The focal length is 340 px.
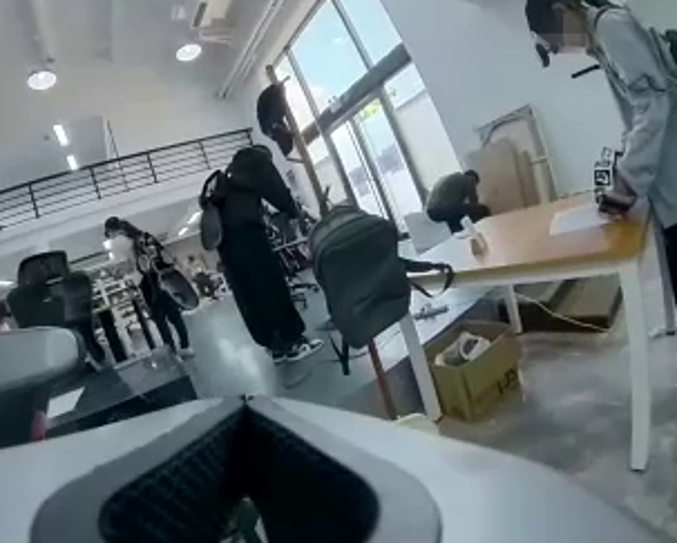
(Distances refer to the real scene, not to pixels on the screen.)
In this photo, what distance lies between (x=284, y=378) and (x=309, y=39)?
609.9 centimetres

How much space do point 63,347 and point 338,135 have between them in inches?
251.89

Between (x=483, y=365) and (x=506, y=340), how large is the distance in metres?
0.19

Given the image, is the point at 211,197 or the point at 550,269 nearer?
the point at 550,269

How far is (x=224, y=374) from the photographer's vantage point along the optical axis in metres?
2.35

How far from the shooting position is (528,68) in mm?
3153

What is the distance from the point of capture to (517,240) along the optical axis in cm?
131.6

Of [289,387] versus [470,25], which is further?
[470,25]

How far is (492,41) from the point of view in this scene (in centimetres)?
326.8

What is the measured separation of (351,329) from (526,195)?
334.5cm

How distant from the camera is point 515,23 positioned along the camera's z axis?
300.8 centimetres

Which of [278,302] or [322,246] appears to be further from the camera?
[278,302]

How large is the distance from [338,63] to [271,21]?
164.3 centimetres

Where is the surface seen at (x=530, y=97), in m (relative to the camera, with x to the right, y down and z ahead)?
(2.124, -1.764, 3.278)

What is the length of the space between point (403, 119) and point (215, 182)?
12.683ft

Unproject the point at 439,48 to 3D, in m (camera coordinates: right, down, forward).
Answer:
(1.355, -2.666, 3.730)

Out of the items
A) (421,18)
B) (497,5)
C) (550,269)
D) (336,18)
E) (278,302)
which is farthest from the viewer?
(336,18)

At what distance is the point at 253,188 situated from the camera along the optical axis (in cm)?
196.2

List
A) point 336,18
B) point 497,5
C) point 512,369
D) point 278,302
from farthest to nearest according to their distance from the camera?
point 336,18 > point 497,5 > point 278,302 > point 512,369

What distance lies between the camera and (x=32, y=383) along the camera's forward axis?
0.12 metres

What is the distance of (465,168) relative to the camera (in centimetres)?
412.9

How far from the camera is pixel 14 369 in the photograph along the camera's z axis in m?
0.11

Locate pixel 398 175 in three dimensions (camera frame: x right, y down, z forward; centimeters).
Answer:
(99.8, -151.5, 540.8)
